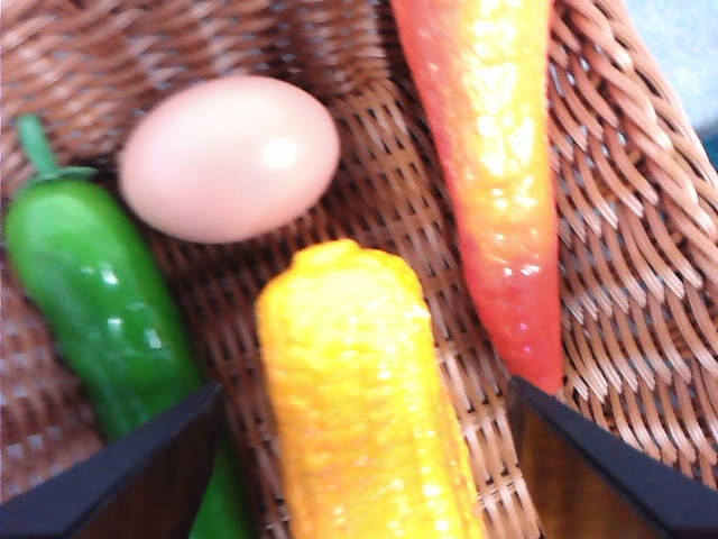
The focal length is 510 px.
Operator: Where does the green pepper sit laterally compared with the fingertips, in mm? Tell me briefly.
Robot: Best guess: 71 millimetres left.
Operator: Where does the carrot sit laterally compared with the fingertips, in mm? Tell me briefly.
Robot: Best guess: 31 millimetres right.
Operator: Where does the corn sit laterally compared with the fingertips, in mm? Tell me briefly.
Robot: Best guess: 3 millimetres left.
Operator: Where does the egg sit laterally compared with the fingertips, in mm? Tell me briefly.
Robot: Best guess: 36 millimetres left.
Operator: As viewed from the wrist camera, by how much is the green pepper above or below the gripper's line, in mm? Tell me briefly.
Robot: Looks like 19 millimetres up.
Operator: Please tell me if, in the camera image, the end effector must shift up or down to be aimed at the egg. Tell me briefly.
Robot: Needs to go up.
